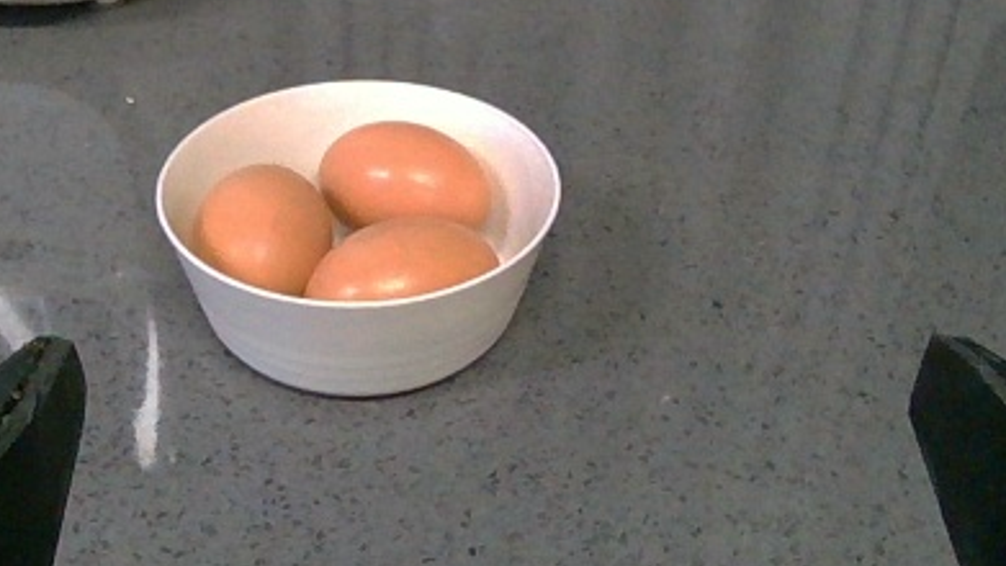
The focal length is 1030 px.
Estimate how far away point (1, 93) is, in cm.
44.9
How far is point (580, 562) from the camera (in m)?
0.241
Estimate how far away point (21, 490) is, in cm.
8.6
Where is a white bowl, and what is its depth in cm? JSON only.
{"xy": [310, 343], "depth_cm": 26.6}
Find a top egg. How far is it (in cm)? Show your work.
Position in the image: (389, 168)
Endpoints: (320, 174), (484, 174)
Apparent size = 484 - 320 = 164 px
Physical size ~ 5.3 cm
Distance = focal length * physical size / apparent size = 1030 * 5.3 / 164 = 33.3 cm
